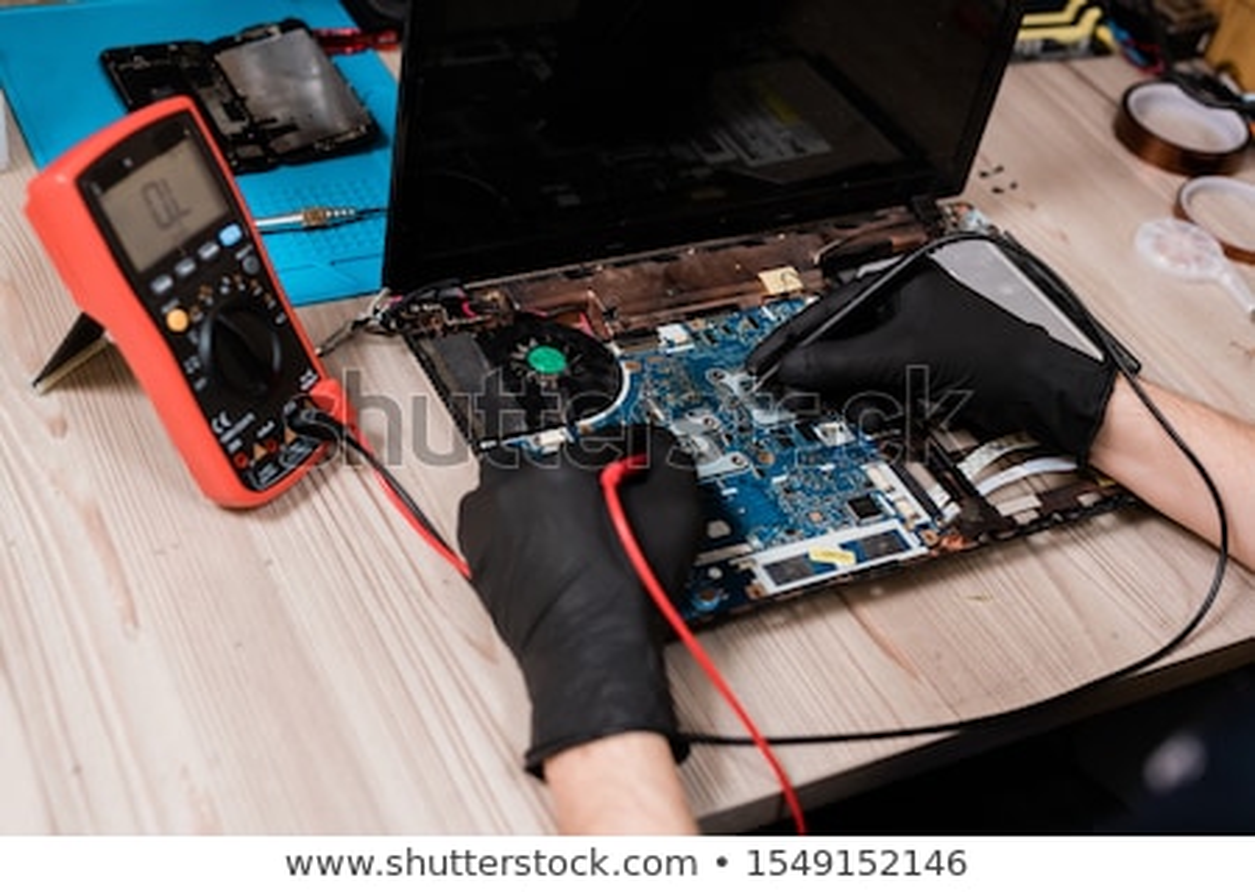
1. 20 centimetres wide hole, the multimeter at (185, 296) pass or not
yes
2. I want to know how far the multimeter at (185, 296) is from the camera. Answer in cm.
~82.5 centimetres
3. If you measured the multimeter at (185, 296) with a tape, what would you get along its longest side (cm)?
~17.5 centimetres
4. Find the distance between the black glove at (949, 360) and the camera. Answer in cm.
~94.1 centimetres
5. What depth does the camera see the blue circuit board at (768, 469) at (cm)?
~90.6 centimetres
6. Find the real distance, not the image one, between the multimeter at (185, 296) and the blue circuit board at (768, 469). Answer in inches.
~11.1 inches
